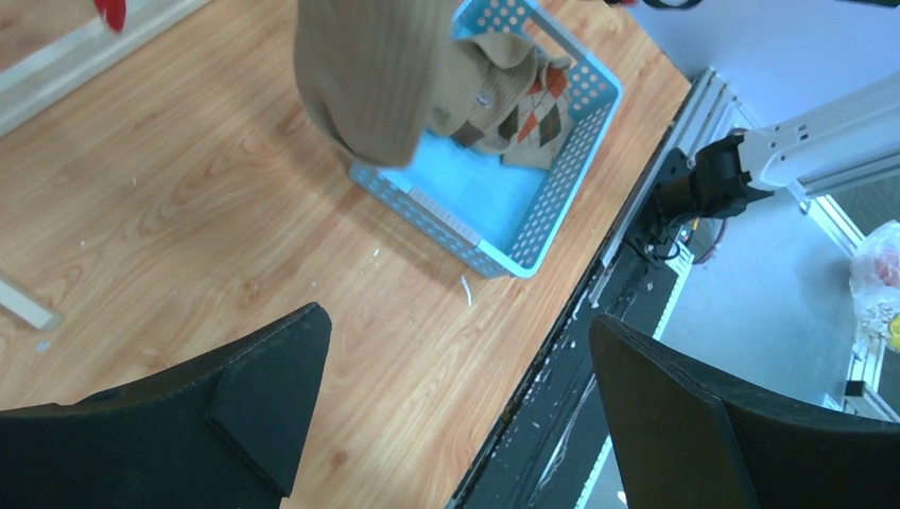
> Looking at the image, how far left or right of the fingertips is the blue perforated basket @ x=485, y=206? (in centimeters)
2.7 centimeters to the right
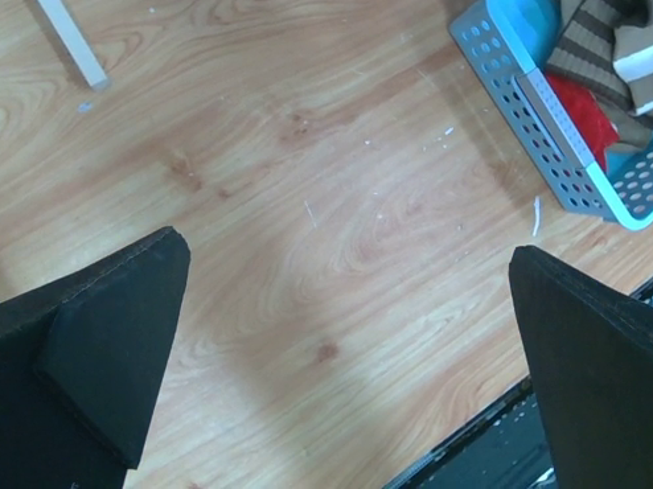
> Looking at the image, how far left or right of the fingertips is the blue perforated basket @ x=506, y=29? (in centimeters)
10.5 centimeters to the right
